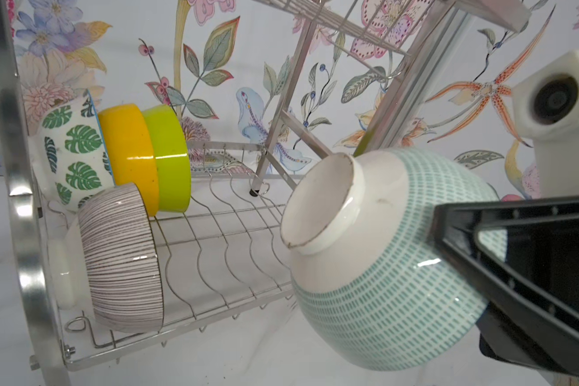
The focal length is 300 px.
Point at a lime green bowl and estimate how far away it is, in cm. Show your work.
Position in the image: (162, 120)
Endpoints: (155, 161), (188, 155)
Apparent span = √((188 - 155)² + (161 - 155)²) = 34 px
Real span ≈ 3.1 cm
Distance = focal length × real span / apparent span = 300 × 3.1 / 34 = 27.4 cm
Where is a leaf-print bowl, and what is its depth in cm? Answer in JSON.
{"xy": [70, 161], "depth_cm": 24.6}
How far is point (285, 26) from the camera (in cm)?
48.2
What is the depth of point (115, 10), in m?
0.372
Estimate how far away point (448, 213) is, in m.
0.109
